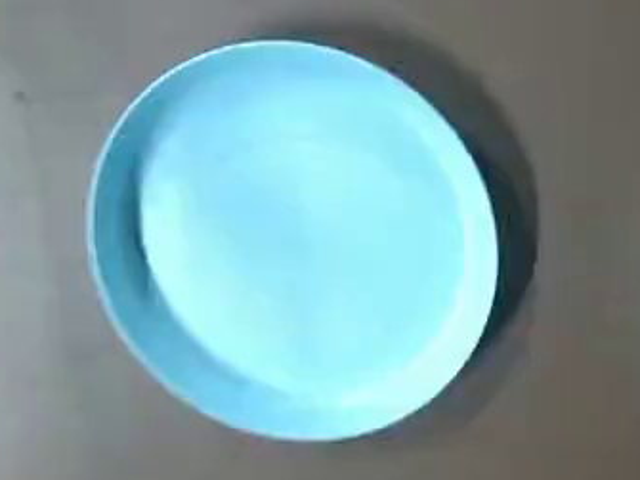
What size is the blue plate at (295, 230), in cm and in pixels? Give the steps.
Real size: about 18.7 cm
Edge pixels: (105, 147), (481, 335)
Size in pixels = sqrt((481 - 105)^2 + (335 - 147)^2) = 420 px
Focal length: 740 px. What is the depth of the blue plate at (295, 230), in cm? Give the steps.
Distance from the camera = focal length * real size / size in pixels = 740 * 18.7 / 420 = 32.9 cm
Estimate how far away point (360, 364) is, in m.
0.356
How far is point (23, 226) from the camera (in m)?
0.359
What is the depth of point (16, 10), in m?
0.325
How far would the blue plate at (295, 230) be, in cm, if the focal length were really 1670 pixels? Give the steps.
Distance from the camera = focal length * real size / size in pixels = 1670 * 18.7 / 420 = 74.4 cm
